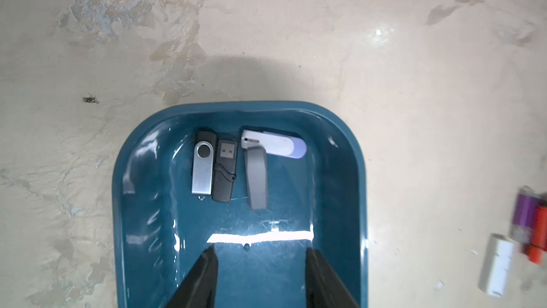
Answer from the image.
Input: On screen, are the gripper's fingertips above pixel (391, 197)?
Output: no
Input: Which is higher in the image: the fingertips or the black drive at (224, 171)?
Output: the black drive at (224, 171)
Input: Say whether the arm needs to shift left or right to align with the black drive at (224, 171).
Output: left
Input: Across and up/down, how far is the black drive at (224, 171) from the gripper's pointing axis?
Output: left: 3.6 cm / down: 2.3 cm
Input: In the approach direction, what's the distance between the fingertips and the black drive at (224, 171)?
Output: 9.7 cm
